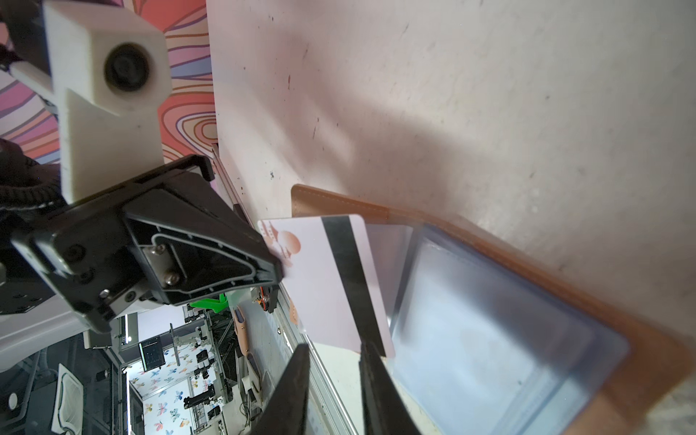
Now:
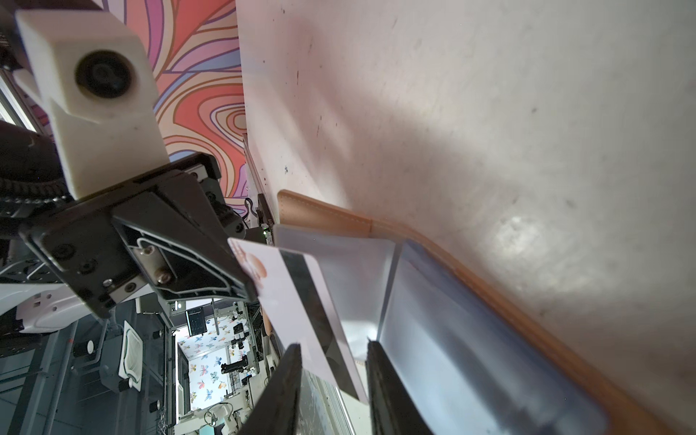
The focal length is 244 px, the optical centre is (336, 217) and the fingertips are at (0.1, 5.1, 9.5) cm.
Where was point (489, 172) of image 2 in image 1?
[506, 153]
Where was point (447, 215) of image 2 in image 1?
[465, 196]
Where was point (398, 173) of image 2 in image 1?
[410, 164]
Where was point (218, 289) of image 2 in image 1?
[238, 278]
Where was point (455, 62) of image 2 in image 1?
[469, 61]
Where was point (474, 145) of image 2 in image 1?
[490, 131]
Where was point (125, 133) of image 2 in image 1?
[129, 131]
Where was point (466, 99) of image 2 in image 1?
[482, 92]
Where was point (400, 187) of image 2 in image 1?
[412, 177]
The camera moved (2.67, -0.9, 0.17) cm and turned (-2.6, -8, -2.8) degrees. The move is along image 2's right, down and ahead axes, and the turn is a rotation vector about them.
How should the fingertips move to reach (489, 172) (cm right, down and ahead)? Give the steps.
In image 1: (506, 153)
Lens distortion: small
Corrected for the turn = (506, 153) rotated by (2.6, 8, 2.8) degrees = (569, 143)
Parallax in x = 569 − 489 = 80 px
Pixels from centre = 569 − 336 = 233 px
Depth = (focal length × move right − pixels from centre × move ahead) / parallax = (244 × 2.67 − 233 × 0.17) / 80 = (651.48 − 39.61) / 80 = 611.87 / 80 = 7.6 cm
Right of the camera = (x − centre x) × depth / focal length = (489 − 336) × 7.6 / 244 = 4.8 cm
Down from the camera = (y − centre y) × depth / focal length = (172 − 217) × 7.6 / 244 = -1.4 cm
From the fingertips = (right, down, depth) − fingertips = (4.8, -1.4, 7.6) − (0.1, 5.1, 9.5) = (4.7, -6.5, -1.9) cm
Between the fingers? no
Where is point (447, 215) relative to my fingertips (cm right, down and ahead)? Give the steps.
In image 1: (465, 196)
Lens distortion: small
Corrected for the turn = (465, 196) rotated by (2.6, 8, 2.8) degrees = (514, 190)
Parallax in x = 514 − 447 = 67 px
Pixels from centre = 514 − 336 = 178 px
Depth = (focal length × move right − pixels from centre × move ahead) / parallax = (244 × 2.67 − 178 × 0.17) / 67 = (651.48 − 30.26) / 67 = 621.22 / 67 = 9.3 cm
Right of the camera = (x − centre x) × depth / focal length = (447 − 336) × 9.3 / 244 = 4.2 cm
Down from the camera = (y − centre y) × depth / focal length = (215 − 217) × 9.3 / 244 = -0.1 cm
From the fingertips = (right, down, depth) − fingertips = (4.2, -0.1, 9.3) − (0.1, 5.1, 9.5) = (4.1, -5.2, -0.2) cm
Between the fingers? no
